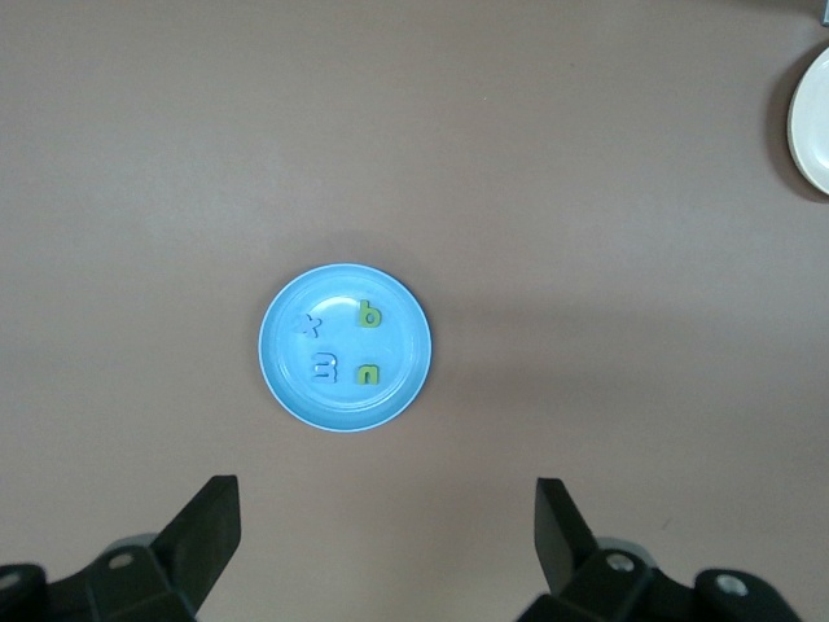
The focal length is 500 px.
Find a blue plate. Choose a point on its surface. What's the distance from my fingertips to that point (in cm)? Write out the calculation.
Where the fingertips would meet: at (387, 506), depth: about 16.4 cm
Blue plate: at (343, 336), depth: about 60.3 cm
Ahead = object depth - fingertip depth = 60.3 - 16.4 = 43.9 cm
Right of the fingertips: about -7.9 cm
Down from the fingertips: about -3.9 cm
Distance = sqrt(ahead^2 + right^2 + down^2) = sqrt(43.9^2 + (-7.9)^2 + (-3.9)^2) = 44.8 cm
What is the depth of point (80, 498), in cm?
60.9
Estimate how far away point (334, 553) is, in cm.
64.3
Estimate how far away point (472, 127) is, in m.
0.59
